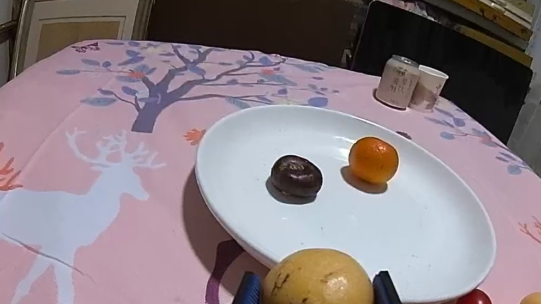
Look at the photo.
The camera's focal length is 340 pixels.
Input: In comparison with the dark chestnut-coloured fruit at column 294, row 175, is the white plate at column 427, row 231 positioned left or right in the photo?
Output: Right.
Input: Relative to the photo, should the white plate at column 427, row 231 be pushed down or up so it arrives at the dark chestnut-coloured fruit at column 294, row 175?
Output: Up.
Input: With the small orange at column 373, row 160 as the reference, is the white plate at column 427, row 231 down or up on screen?
Output: Down.
Input: Is the small orange at column 373, row 160 too wide for the jaws at an opening of 1 inch? (Y/N)
Output: Y.
Input: If the fingers spread to 0.96 inches, is the dark chestnut-coloured fruit at column 294, row 175 narrow enough for them? (Y/N)
Output: N.
